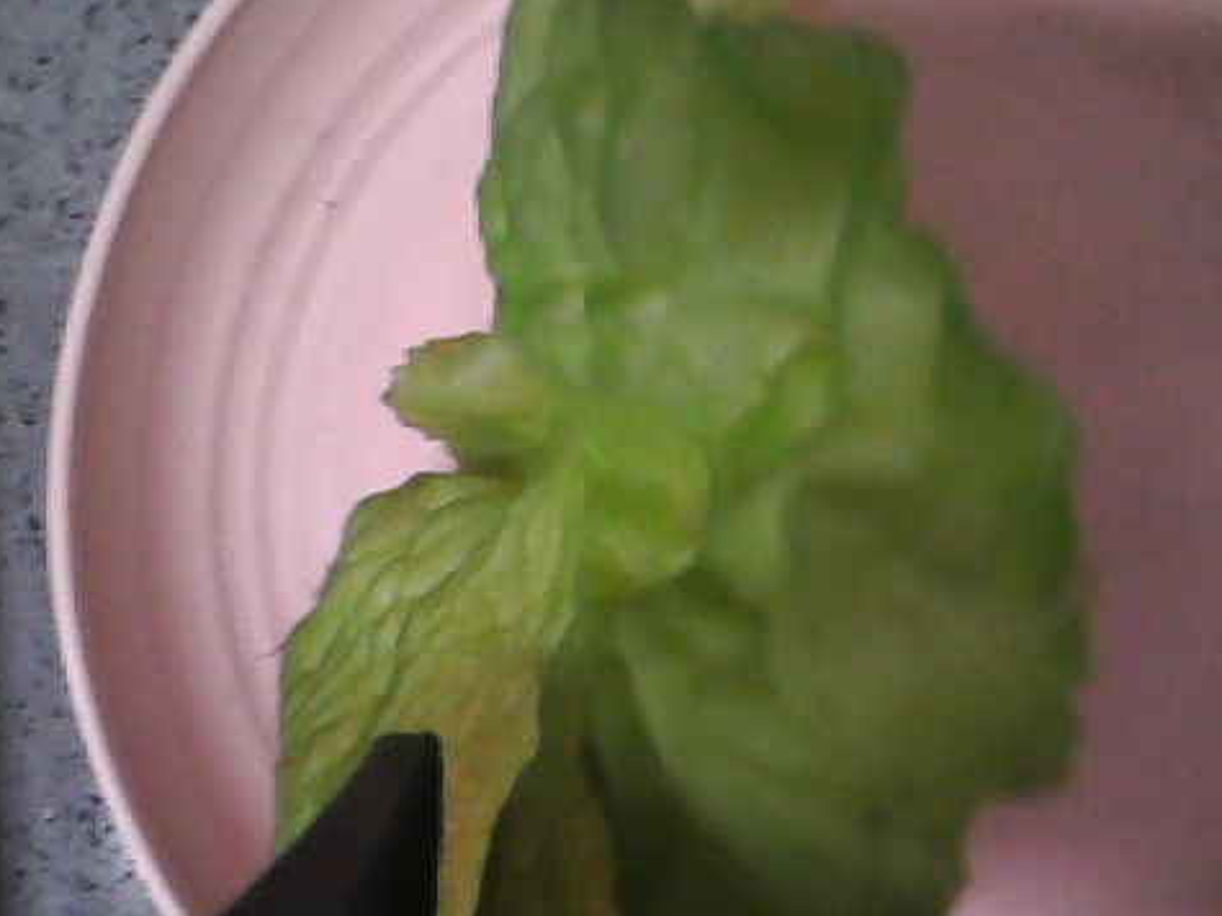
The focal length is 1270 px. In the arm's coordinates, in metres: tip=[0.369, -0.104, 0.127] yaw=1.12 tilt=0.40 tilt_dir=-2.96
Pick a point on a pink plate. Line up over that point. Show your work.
Pink plate: at (1148, 114)
Where the gripper would land: (563, 825)
Error right in the image ≈ 0.060 m
Error up in the image ≈ 0.079 m
Image right, in the arm's axes = (cos(yaw), sin(yaw)) = (cos(1.12), sin(1.12)) = (0.436, 0.900)
Image up, in the arm's axes = (-sin(yaw), cos(yaw)) = (-0.900, 0.436)
Move = error right × image right + error up × image up = 0.060 × (0.436, 0.900) + 0.079 × (-0.900, 0.436) = (-0.045, 0.088) m
Target = tip + move = (0.369, -0.104) + (-0.045, 0.088) = (0.324, -0.016) m
Distance to move = √((-0.045)² + 0.088²) = 0.099 m
Lined up to begin with (within 0.02 m)? 0.099 ≥ 0.02, so no
